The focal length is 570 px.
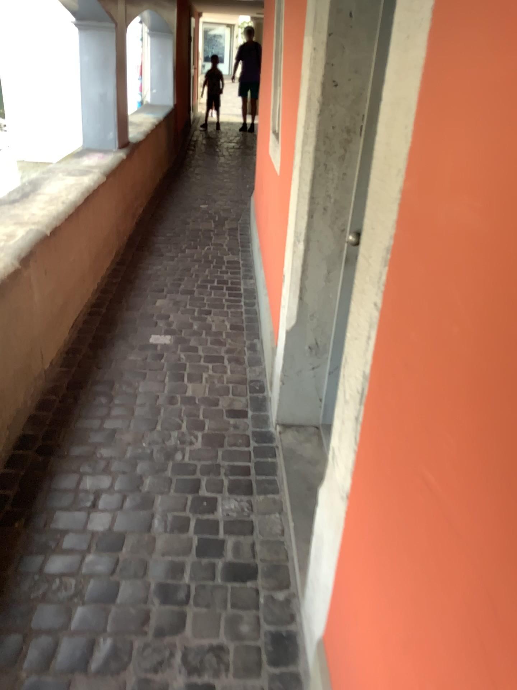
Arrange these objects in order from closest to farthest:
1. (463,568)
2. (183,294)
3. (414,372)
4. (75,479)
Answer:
(463,568) → (414,372) → (75,479) → (183,294)

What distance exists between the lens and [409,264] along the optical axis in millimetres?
784

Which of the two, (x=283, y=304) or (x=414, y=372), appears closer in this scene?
(x=414, y=372)

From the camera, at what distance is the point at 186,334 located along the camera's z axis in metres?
3.08

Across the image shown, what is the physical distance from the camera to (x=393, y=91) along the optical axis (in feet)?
2.94

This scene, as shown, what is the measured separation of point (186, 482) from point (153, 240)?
275 centimetres

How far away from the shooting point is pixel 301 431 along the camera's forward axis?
2357 mm

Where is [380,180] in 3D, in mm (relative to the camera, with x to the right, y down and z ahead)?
(208, -267, 969)

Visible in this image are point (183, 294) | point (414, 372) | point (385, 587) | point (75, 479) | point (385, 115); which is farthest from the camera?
point (183, 294)

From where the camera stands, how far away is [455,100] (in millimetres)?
637

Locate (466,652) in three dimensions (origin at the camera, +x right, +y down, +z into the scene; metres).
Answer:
(0.20, 0.31, 0.56)

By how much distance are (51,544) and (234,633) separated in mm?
648

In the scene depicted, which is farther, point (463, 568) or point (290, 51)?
point (290, 51)

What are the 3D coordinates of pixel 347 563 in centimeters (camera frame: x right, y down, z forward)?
(17, 43, 109)

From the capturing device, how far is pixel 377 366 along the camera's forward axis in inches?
36.7

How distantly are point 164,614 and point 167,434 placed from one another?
2.70 feet

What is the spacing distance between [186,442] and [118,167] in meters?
2.47

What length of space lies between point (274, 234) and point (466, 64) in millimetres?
2359

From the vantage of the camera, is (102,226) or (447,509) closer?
(447,509)

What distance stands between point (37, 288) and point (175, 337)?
2.70 feet

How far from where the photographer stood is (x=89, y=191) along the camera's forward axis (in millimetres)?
3232

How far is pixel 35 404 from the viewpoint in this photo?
94.6 inches

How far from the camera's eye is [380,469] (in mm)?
908
